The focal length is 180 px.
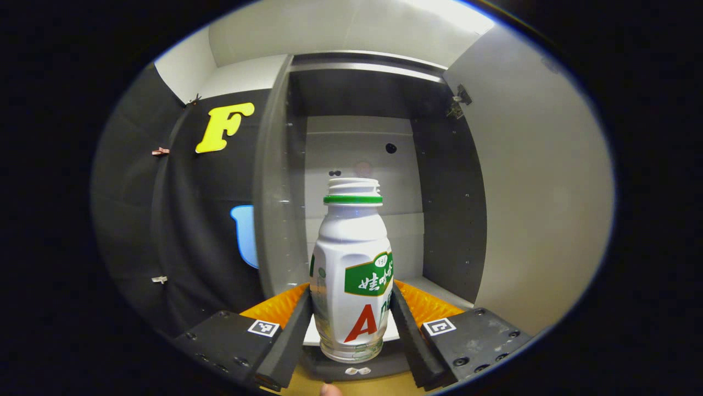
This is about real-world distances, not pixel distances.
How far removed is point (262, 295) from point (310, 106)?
0.80 metres

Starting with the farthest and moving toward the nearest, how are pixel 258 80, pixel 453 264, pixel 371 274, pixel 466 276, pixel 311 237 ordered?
pixel 258 80 > pixel 311 237 > pixel 453 264 > pixel 466 276 > pixel 371 274

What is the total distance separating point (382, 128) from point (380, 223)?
528 millimetres

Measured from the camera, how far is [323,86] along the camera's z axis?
322mm

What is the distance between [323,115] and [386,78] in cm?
28.4

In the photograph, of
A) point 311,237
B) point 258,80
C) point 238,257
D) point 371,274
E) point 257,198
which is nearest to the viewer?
point 371,274

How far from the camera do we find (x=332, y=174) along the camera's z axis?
50.3cm

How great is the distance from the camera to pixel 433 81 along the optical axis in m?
0.28

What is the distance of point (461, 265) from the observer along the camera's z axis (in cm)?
30.9

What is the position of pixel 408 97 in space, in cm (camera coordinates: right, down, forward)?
(15.4, -30.9, 37.4)

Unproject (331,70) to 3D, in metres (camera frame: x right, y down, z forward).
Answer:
(-0.037, -0.290, 0.255)

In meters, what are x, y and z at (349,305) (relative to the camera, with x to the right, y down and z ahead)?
(-0.001, 0.075, 0.092)

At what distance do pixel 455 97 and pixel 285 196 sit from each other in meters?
0.42

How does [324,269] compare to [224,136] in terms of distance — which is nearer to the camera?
[324,269]

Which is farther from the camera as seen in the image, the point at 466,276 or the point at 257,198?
the point at 466,276

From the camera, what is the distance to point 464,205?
31.2 cm

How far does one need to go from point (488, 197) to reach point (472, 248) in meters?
0.12

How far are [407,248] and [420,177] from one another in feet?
0.85

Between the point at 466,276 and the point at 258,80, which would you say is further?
the point at 258,80

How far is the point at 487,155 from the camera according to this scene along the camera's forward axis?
227 millimetres

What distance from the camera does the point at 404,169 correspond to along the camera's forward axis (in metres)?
0.53

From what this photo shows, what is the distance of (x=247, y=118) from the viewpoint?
2.094ft

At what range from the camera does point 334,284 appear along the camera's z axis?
0.306ft
